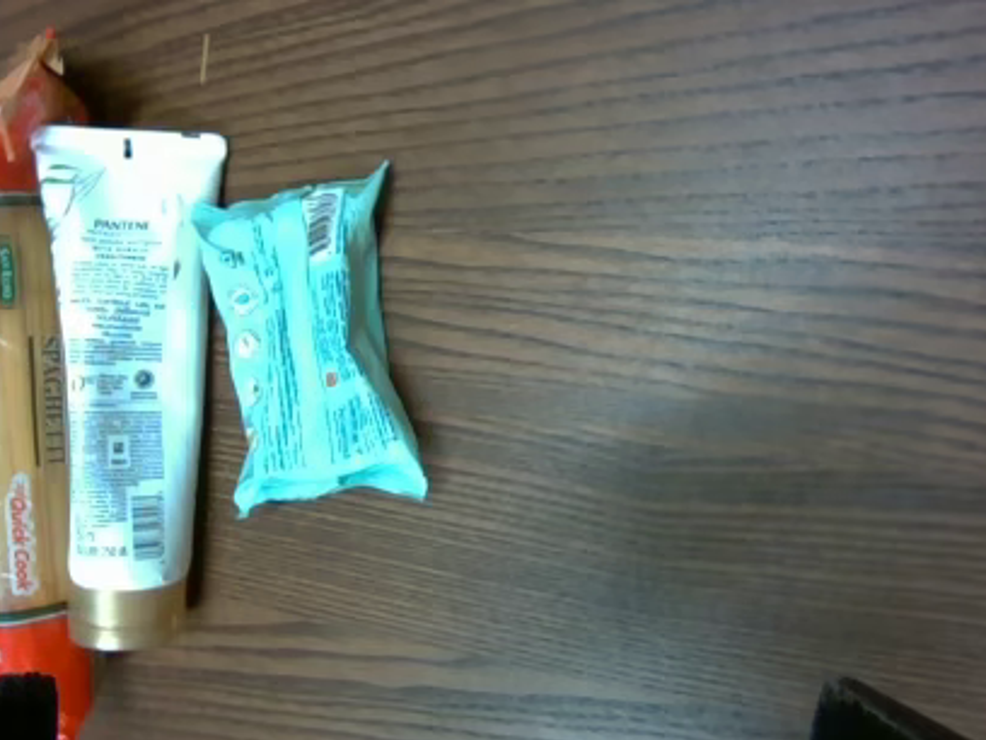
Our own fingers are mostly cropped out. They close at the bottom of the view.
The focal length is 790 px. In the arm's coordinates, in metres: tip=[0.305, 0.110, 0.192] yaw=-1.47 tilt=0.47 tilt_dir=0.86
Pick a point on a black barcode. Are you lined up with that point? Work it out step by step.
Black barcode: at (146, 504)
Spot straight below the gripper: (615, 480)
Offset right in the image ~ -0.182 m
Offset up in the image ~ -0.015 m
Image right, in the arm's axes = (cos(yaw), sin(yaw)) = (cos(-1.47), sin(-1.47)) = (0.101, -0.995)
Image up, in the arm's axes = (-sin(yaw), cos(yaw)) = (0.995, 0.101)
Move = offset right * image right + offset up * image up = -0.182 * (0.101, -0.995) + (-0.015) * (0.995, 0.101) = (-0.033, 0.180) m
New position = tip + move = (0.305, 0.110) + (-0.033, 0.180) = (0.272, 0.290) m
Distance to move = sqrt((-0.033)**2 + 0.180**2) = 0.183 m
Lined up (within 0.02 m)? 0.183 >= 0.02, so no
